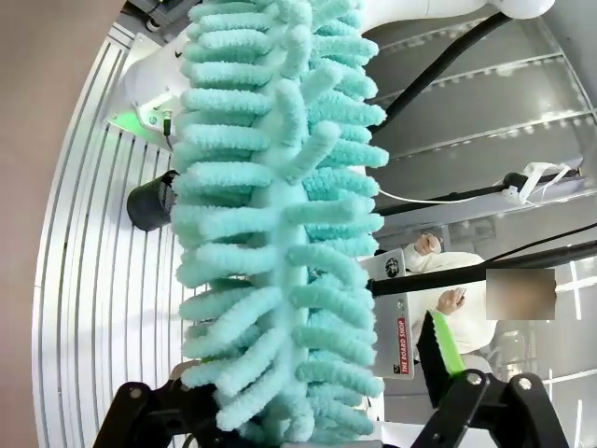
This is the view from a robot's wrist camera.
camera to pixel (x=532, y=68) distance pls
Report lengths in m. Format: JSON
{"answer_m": 1.938}
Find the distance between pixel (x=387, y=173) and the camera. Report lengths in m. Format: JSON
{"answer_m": 2.604}
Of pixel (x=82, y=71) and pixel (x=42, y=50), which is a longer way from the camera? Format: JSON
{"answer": "pixel (x=82, y=71)"}
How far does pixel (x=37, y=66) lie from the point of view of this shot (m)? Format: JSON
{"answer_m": 0.278}
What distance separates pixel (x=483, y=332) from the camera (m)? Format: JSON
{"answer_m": 1.213}
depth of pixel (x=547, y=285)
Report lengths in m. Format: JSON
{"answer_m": 1.105}
